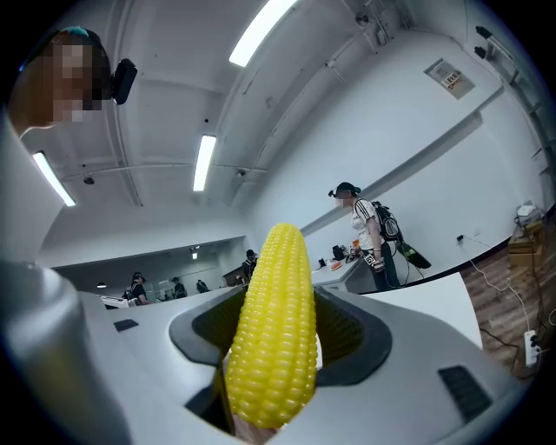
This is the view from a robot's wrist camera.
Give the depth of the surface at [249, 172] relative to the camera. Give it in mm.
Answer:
about 2671 millimeters
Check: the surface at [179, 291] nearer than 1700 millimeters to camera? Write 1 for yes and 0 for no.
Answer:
0
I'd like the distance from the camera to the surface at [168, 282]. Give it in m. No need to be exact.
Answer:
about 5.06 meters
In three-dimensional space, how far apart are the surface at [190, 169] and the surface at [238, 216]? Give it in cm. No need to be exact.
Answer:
about 185 centimeters
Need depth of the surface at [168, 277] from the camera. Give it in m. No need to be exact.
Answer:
about 5.07 meters
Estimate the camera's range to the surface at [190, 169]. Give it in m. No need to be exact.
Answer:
about 2.39 meters
